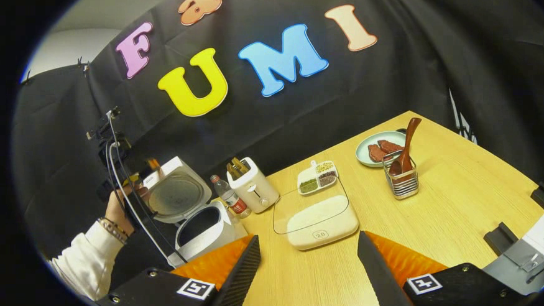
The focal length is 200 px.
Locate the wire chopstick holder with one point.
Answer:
(403, 180)

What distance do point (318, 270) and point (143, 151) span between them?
1055mm

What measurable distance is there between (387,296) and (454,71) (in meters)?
1.04

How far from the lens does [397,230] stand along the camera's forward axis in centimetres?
36.8

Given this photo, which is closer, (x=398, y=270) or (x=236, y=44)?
(x=398, y=270)

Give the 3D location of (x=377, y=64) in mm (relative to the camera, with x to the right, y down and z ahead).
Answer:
(496, -504, 795)

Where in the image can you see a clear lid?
(320, 216)

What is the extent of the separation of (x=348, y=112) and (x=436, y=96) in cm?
49.9

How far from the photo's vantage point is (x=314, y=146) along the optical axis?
38.80 inches

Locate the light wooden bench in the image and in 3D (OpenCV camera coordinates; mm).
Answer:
[465,199], at (447, 128, 291)

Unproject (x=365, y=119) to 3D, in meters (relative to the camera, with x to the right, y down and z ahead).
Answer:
(0.469, -0.198, 0.919)

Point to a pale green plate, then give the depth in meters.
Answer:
(363, 154), 0.688 meters

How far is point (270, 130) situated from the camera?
957 millimetres

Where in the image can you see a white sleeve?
(92, 249)

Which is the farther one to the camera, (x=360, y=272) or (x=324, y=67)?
(x=324, y=67)

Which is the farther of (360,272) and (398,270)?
(360,272)

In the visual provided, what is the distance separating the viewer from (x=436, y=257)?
242mm

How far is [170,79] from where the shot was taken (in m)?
0.82

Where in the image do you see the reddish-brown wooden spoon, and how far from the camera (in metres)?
[406,145], 0.413 metres

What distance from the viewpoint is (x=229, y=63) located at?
823mm

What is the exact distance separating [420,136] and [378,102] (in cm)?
37.2

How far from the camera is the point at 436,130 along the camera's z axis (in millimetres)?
542

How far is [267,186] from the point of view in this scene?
2.374 feet
